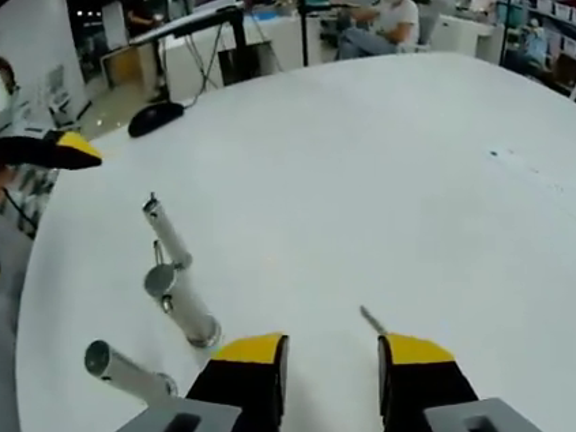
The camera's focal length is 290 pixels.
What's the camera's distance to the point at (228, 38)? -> 164.4 cm
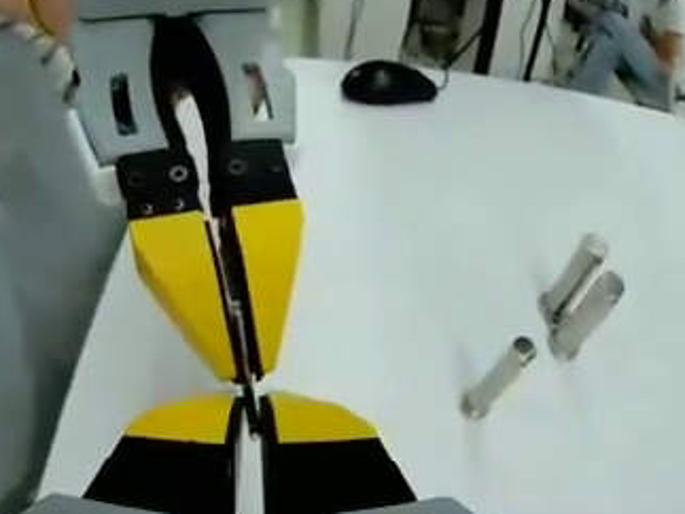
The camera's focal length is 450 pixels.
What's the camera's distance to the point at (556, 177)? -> 40.9 cm
